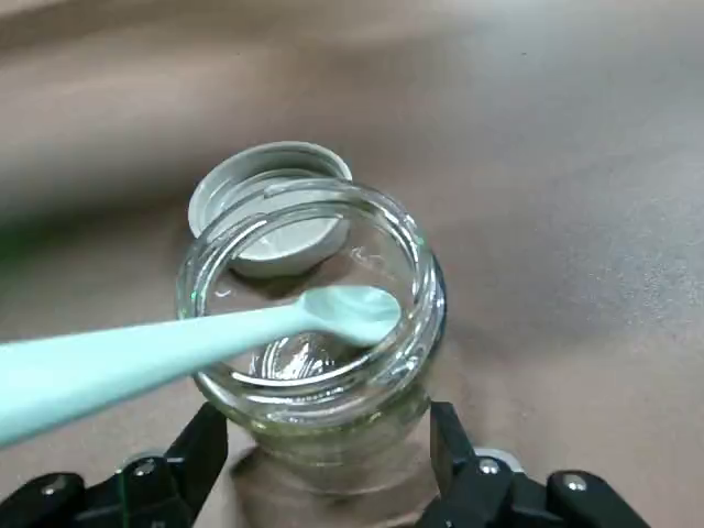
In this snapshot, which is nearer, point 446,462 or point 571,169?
point 446,462

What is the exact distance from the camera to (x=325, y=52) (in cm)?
34.2

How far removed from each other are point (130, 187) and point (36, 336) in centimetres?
10.5

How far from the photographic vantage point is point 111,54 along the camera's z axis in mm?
392

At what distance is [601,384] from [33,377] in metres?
0.177

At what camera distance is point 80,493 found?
99mm

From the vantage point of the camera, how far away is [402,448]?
15.9cm

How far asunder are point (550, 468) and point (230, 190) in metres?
0.201

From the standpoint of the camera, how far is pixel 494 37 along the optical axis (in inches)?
12.69

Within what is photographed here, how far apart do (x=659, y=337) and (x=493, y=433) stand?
0.265 ft

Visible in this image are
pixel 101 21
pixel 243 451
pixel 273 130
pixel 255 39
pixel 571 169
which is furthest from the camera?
pixel 101 21

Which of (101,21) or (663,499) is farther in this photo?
(101,21)

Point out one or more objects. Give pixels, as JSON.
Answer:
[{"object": "transparent spice bottle", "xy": [314, 375]}]

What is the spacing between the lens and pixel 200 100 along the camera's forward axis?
1.054 ft

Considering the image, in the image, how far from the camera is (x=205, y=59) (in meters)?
0.361

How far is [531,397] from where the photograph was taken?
0.164 metres

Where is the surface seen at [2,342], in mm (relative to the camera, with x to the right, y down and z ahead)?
(-174, 38, 210)

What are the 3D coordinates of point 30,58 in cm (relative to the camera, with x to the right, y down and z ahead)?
(-31.1, -19.9, 40.7)
